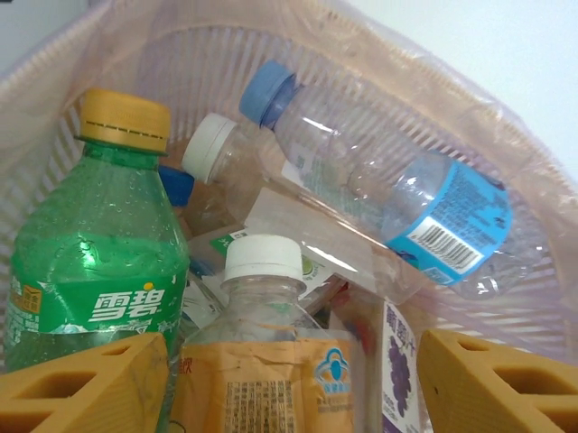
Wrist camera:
**Question:** Scanning the photo bottom row first and moving up, which gets encountered later, the green bottle at pixel (99,263) or the yellow cap at pixel (115,117)?
**Answer:** The yellow cap.

**Question:** From the camera's view, if a tape measure were pulled out from the gripper to reach the yellow cap at pixel (115,117), which way would it extend, right or left?
**Answer:** Left.

**Question:** Moving the green bottle at pixel (99,263) away from the photo's centre by pulling: which side is the puller on, right or left?
**Answer:** Left.

